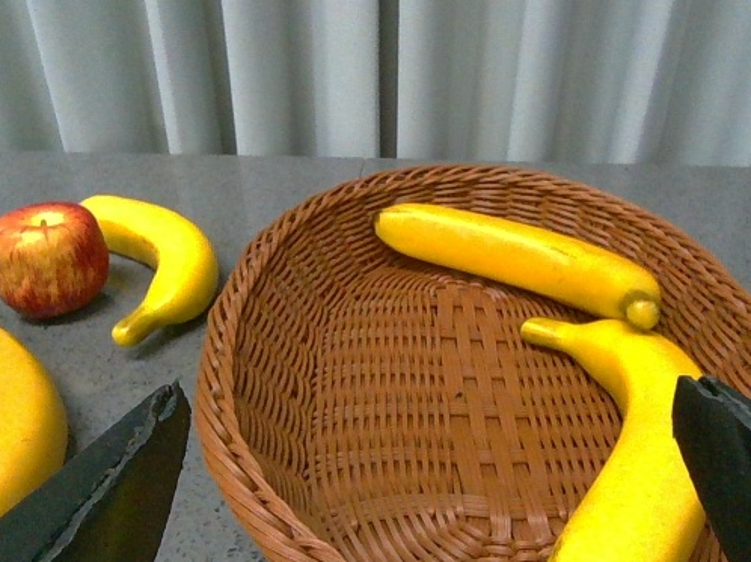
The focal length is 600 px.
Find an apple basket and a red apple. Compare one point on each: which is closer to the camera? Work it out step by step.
Apple basket: pixel (404, 455), depth ≈ 27.3 cm
Red apple: pixel (47, 246), depth ≈ 35.6 cm
Depths: 27.3 < 35.6
Answer: apple basket
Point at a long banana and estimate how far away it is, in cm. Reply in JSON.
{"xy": [626, 543], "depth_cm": 18.8}
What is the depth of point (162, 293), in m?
0.356
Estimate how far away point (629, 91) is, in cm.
59.1
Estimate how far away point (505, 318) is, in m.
0.360
